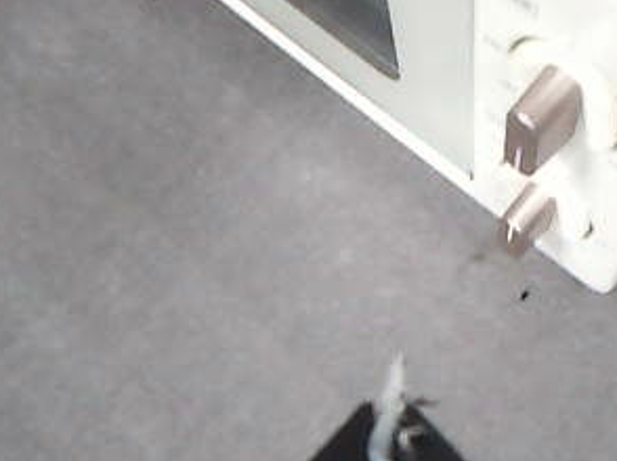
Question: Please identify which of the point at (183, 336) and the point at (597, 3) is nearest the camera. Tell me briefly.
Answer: the point at (597, 3)

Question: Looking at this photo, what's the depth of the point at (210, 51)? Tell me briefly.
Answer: 42.9 centimetres from the camera.

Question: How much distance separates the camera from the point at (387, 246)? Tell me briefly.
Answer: Depth: 38.9 centimetres.

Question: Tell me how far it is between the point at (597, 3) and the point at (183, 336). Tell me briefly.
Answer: Roughly 24.2 centimetres.

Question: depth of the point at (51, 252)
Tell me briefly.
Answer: 40.9 centimetres or so.

